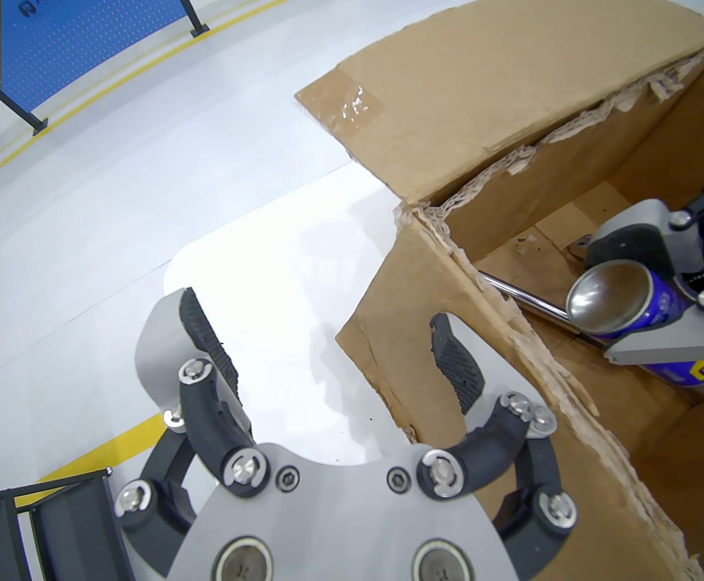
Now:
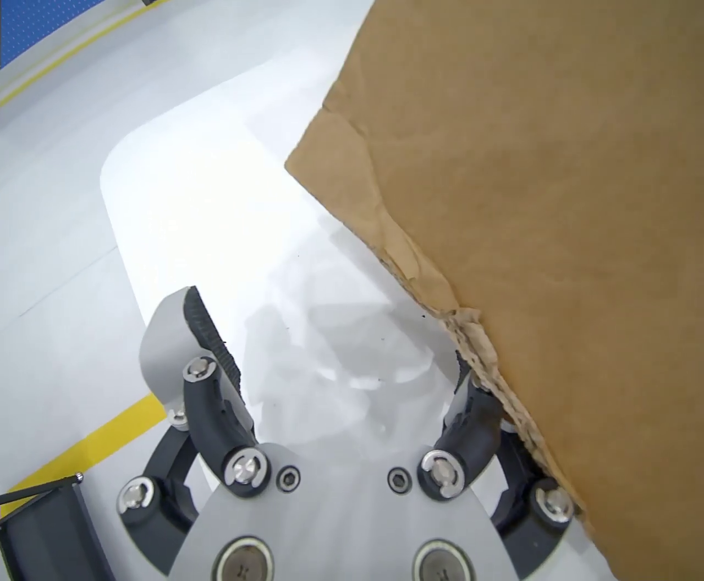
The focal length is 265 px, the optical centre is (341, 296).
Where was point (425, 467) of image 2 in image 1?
on the gripper
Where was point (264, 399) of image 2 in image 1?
hidden
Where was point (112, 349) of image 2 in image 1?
hidden
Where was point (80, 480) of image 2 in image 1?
[109, 473]
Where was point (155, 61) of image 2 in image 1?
[201, 96]
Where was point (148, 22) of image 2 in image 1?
[195, 55]
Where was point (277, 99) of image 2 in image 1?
[290, 232]
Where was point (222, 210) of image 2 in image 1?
[246, 321]
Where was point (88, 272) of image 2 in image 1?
[131, 288]
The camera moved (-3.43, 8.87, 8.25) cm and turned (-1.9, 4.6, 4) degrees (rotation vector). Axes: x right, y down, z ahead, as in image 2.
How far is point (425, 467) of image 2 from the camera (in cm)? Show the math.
Same point in image 1: it moves with the camera, so can't triangulate
Depth ~ 5.8 cm
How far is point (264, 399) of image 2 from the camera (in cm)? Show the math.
Same point in image 1: hidden, so can't triangulate
Depth ~ 15.0 cm
